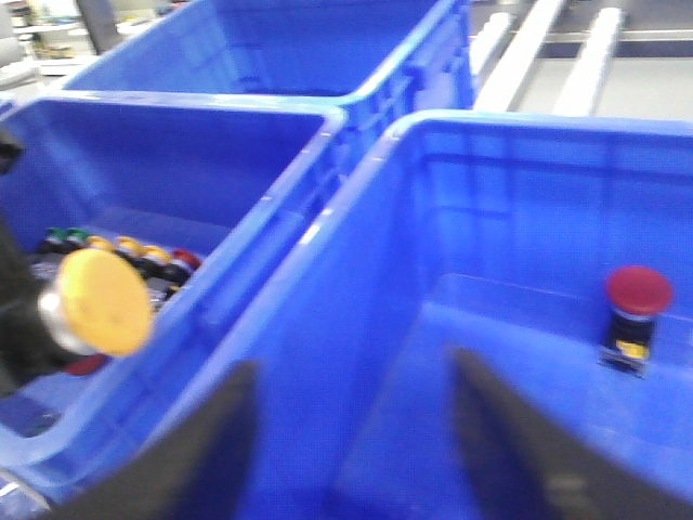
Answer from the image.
The dark red cap located at (x=639, y=289) — left of the gripper or not? Return a boolean.
False
What advance is still needed to bring the fingertips level with the dark red cap located at (x=639, y=289) (centimetres)?
19.6 centimeters.
